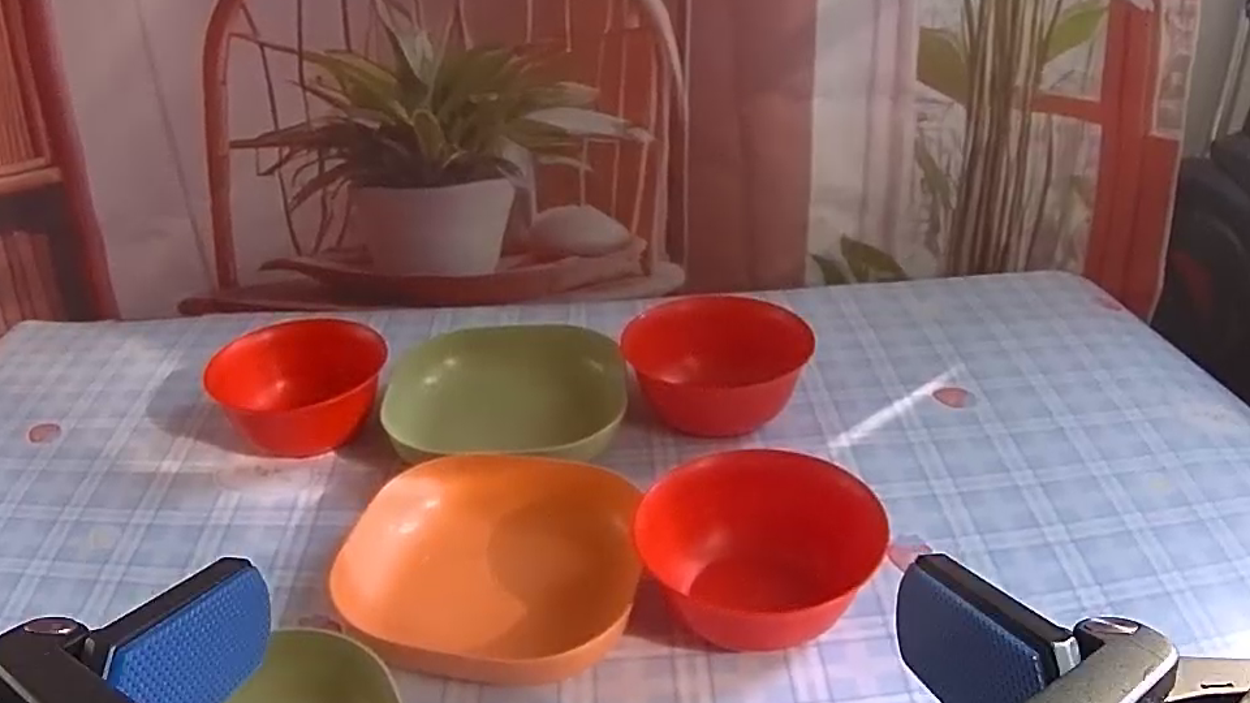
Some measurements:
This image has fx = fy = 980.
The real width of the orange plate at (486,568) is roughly 14.7 centimeters.
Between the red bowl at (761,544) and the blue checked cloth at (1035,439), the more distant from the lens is the blue checked cloth.
